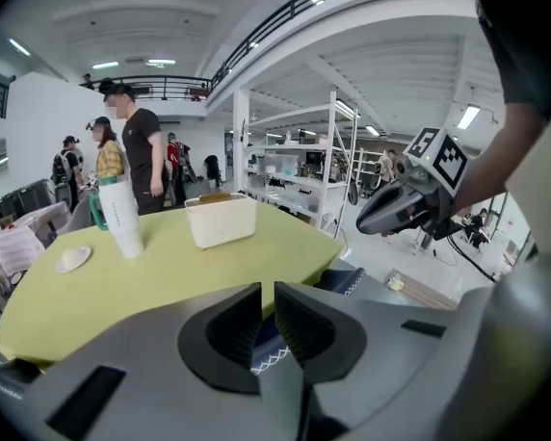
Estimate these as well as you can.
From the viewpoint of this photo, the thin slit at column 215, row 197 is 0.47 metres away.
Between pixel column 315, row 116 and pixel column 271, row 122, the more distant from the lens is pixel column 271, row 122.
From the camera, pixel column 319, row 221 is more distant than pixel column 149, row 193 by 0.85 metres.
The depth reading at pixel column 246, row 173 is 3.02 metres.
